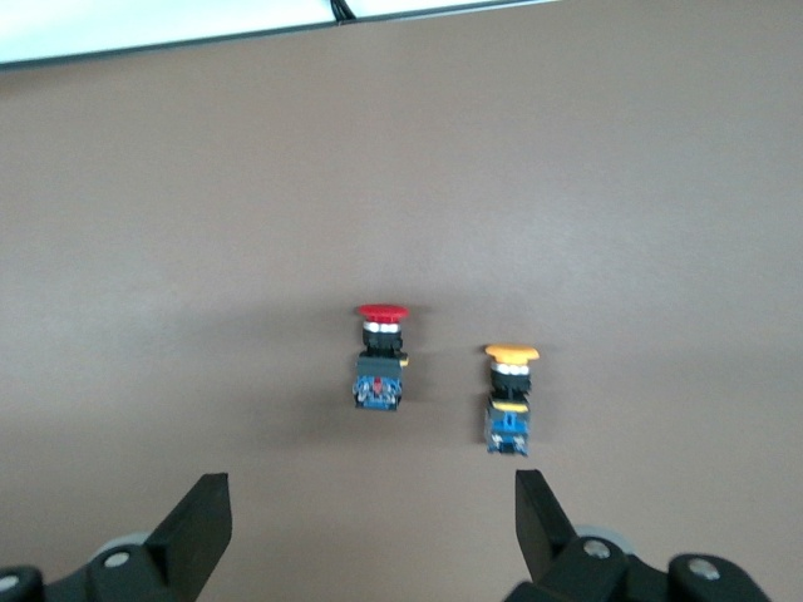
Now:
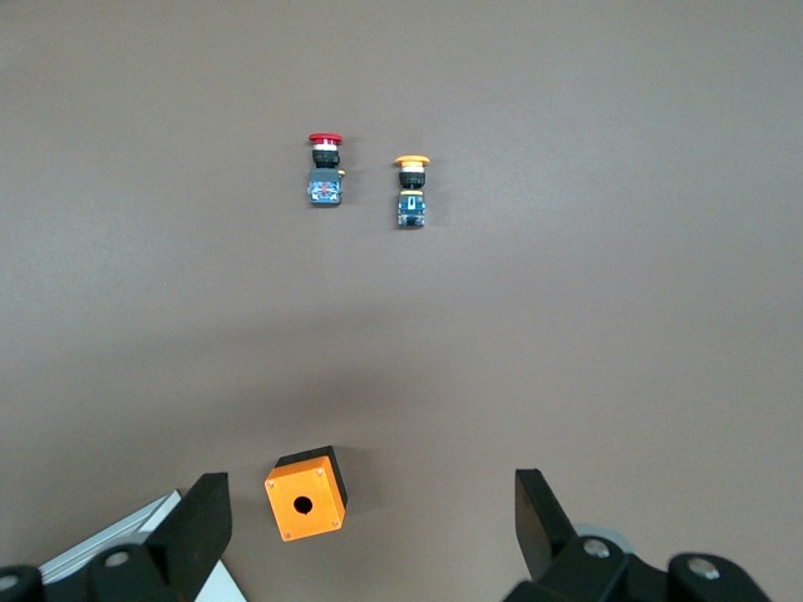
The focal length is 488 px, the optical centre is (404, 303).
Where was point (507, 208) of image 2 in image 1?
[653, 422]
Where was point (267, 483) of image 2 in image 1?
out of view
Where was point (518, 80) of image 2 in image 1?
[679, 234]
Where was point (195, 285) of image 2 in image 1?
hidden
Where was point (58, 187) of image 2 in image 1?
[11, 351]
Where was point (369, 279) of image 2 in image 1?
[436, 512]
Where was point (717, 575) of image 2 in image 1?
on the gripper
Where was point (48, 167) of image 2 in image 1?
[1, 324]
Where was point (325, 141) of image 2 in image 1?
[383, 318]
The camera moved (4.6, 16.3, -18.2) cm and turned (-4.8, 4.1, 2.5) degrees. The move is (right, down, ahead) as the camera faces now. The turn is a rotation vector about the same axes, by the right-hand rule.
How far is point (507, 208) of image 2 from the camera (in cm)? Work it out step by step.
Match in image 1: (653, 422)
Lens distortion: small
Corrected for the turn = (653, 422) rotated by (4.8, -4.1, -2.5) degrees = (611, 367)
Parallax in y = 367 - 208 = 159 px
Pixels from centre = 367 - 303 = 64 px
Depth = (focal length · move down - pixels from centre · move ahead) / parallax = (488 · 16.3 - 64 · (-18.2)) / 159 = (7954.4 - (-1164.8)) / 159 = 9119.2 / 159 = 57.4 cm
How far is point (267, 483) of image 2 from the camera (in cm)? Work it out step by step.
Match in image 1: out of view, so can't triangulate
Estimated depth ≈ 55.1 cm
